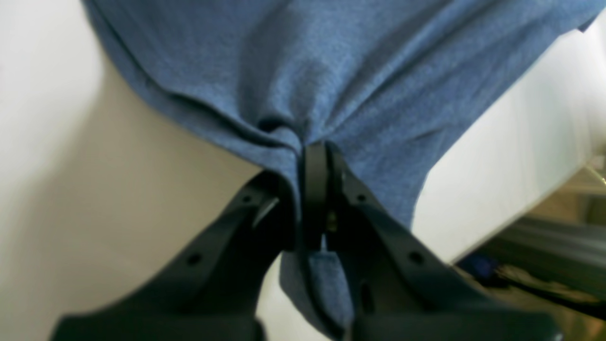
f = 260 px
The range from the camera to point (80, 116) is 8.9 inches.
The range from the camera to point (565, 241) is 12.1 inches.
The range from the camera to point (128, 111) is 9.1 inches.
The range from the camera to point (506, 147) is 11.4 inches.
